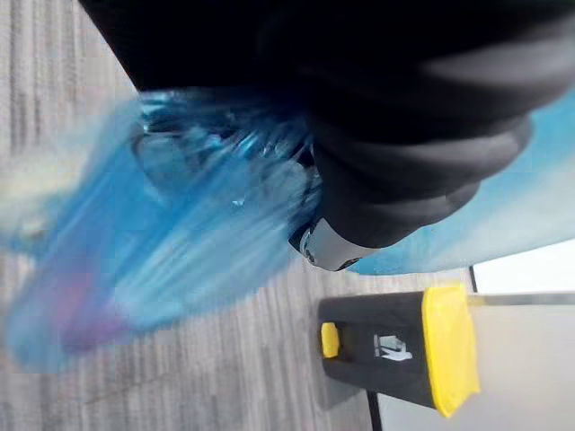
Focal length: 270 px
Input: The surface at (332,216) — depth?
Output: 85 mm.
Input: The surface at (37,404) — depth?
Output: 470 mm.
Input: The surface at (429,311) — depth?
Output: 780 mm.
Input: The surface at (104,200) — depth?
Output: 120 mm.
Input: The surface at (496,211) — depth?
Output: 116 mm.
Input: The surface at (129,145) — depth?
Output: 93 mm.
